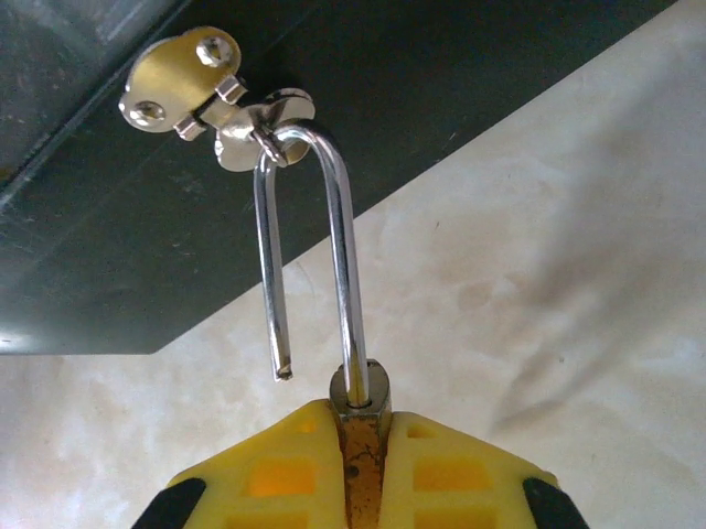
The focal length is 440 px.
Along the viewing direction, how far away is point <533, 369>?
10.9 cm.

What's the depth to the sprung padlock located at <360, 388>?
7.9 cm.

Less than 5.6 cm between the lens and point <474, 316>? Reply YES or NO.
NO.

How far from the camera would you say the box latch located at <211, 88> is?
7.3 cm.

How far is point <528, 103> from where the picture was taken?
12.1 cm.

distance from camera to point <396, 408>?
12.5 cm.

